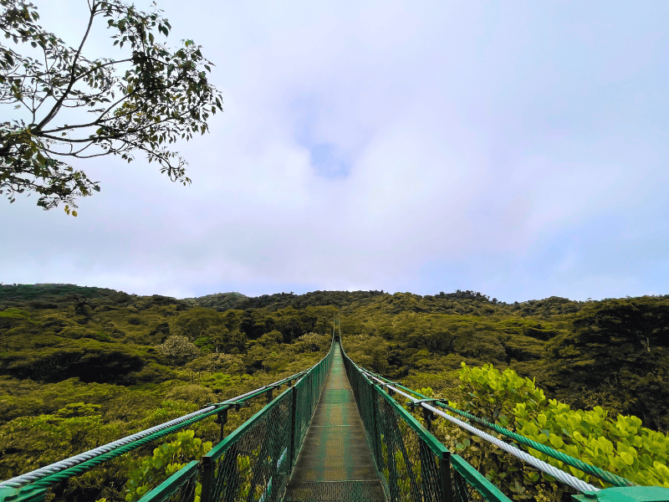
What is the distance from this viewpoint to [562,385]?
1638 centimetres

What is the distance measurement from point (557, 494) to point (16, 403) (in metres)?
15.6

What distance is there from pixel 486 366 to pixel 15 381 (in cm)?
2441

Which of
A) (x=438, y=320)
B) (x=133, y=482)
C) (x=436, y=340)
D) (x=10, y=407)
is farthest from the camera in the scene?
(x=438, y=320)

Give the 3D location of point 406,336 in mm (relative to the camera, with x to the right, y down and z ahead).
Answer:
(6613, 7884, 28322)

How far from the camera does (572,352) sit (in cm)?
1663

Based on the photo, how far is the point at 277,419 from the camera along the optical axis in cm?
308

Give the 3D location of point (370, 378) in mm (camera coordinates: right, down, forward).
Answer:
(513, 1815, 4380)

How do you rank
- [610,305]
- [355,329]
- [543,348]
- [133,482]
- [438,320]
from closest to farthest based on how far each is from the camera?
[133,482]
[610,305]
[543,348]
[438,320]
[355,329]

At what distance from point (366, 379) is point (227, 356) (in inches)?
832

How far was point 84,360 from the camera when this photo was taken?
19.9 meters

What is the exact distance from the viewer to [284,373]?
606 inches

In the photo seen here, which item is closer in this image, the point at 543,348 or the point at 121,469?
the point at 121,469

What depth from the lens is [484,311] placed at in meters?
53.4

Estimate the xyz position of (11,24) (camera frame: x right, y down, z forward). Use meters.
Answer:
(-2.72, -1.90, 2.56)

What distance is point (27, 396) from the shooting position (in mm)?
11927

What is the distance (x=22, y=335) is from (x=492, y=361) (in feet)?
115

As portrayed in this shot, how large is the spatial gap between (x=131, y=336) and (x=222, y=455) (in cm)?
3592

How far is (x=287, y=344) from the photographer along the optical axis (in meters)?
29.7

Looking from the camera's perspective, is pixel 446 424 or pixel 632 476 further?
pixel 446 424

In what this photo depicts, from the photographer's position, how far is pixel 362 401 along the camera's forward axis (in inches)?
211

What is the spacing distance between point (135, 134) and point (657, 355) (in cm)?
2197
